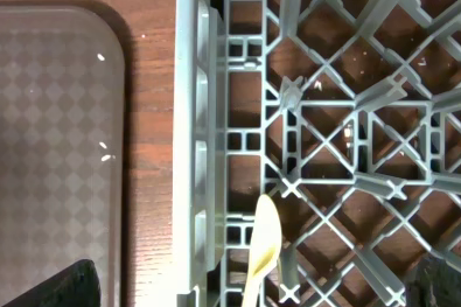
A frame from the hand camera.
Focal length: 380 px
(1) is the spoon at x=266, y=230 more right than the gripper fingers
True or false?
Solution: True
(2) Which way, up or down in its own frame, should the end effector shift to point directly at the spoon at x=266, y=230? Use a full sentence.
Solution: In the end effector's frame, pointing straight at the spoon at x=266, y=230 requires the gripper to move down.
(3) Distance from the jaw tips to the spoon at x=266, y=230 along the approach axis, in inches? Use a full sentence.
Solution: The axial distance from the jaws to the spoon at x=266, y=230 is 5.5 inches.
